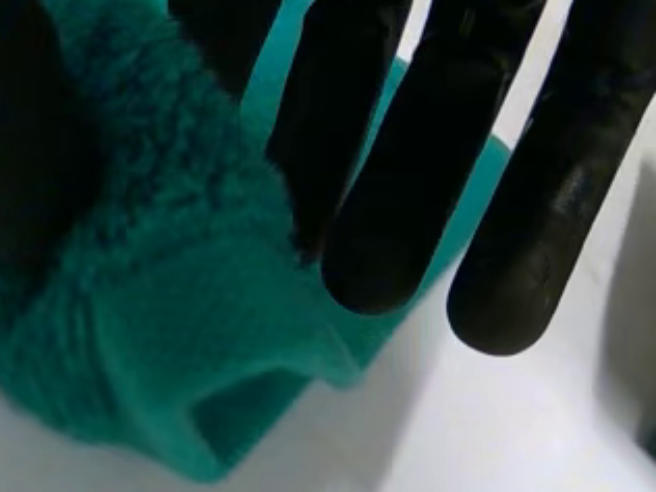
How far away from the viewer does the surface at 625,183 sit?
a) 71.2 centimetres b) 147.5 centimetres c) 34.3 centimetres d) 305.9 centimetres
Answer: c
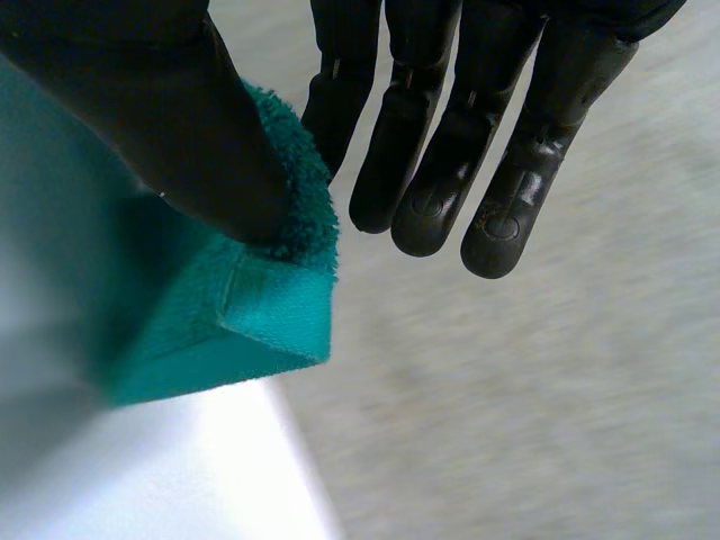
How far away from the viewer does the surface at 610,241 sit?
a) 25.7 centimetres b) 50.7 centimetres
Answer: b
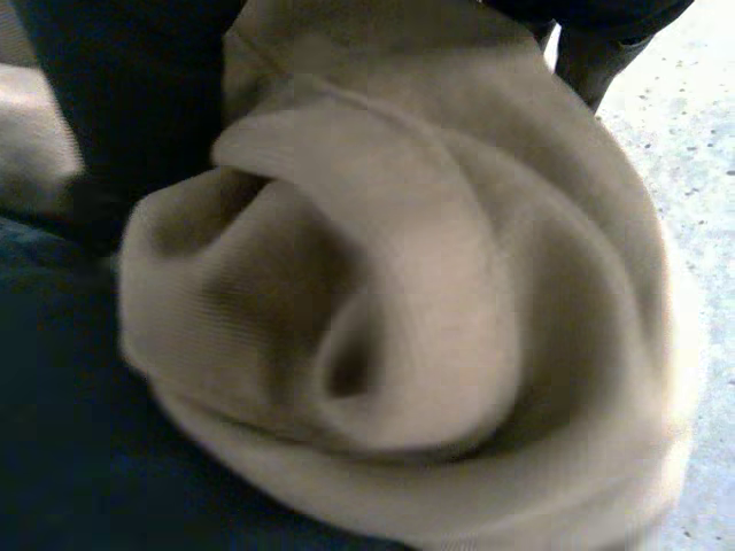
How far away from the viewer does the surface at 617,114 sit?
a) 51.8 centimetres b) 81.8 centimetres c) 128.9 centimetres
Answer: a
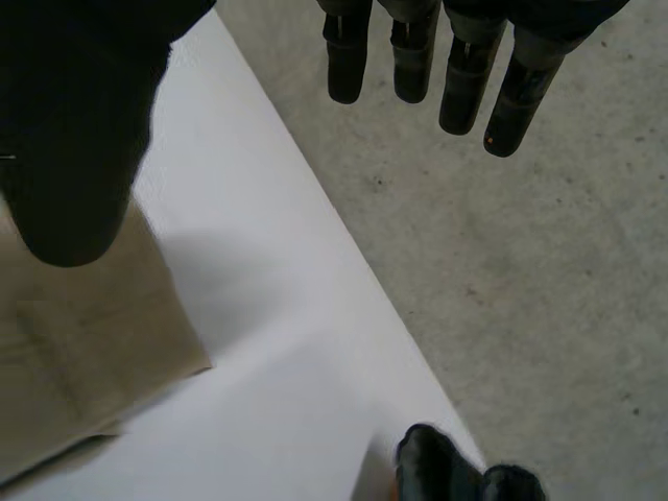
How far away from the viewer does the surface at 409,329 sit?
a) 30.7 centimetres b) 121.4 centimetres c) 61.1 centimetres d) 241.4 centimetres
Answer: c
